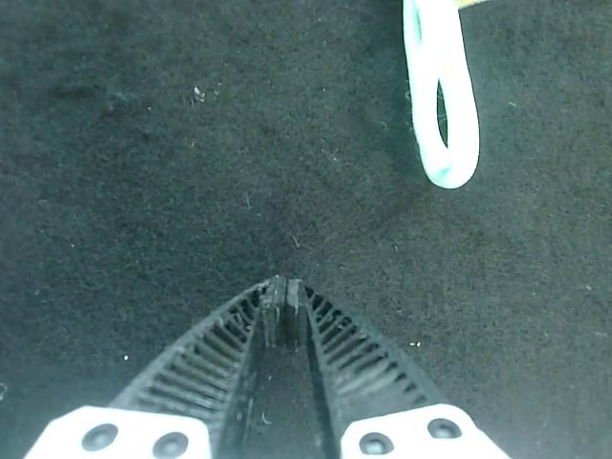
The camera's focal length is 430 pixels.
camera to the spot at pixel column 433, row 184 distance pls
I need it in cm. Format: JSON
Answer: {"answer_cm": 17.9}
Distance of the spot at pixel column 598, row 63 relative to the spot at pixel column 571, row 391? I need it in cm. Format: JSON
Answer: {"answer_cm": 14.2}
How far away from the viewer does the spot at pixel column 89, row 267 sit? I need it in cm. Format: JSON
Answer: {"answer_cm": 16.4}
